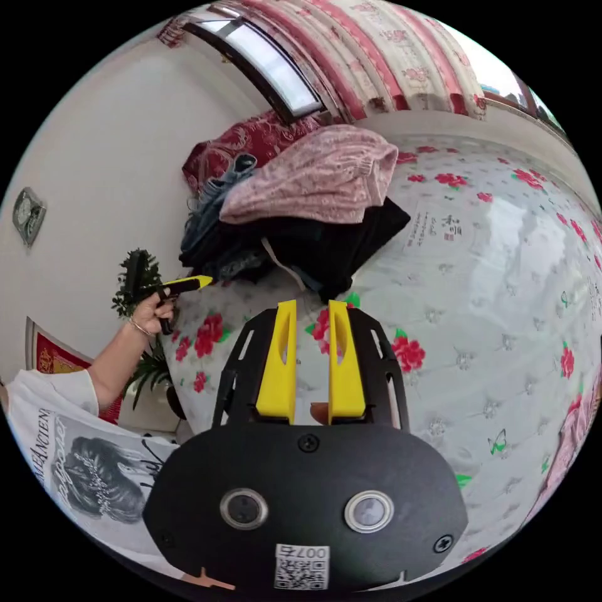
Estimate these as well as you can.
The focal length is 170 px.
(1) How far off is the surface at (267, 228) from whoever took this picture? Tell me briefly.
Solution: About 364 millimeters.
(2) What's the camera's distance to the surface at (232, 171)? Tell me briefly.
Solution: Somewhere near 382 millimeters.
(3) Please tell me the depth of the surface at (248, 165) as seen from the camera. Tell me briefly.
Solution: Approximately 406 millimeters.
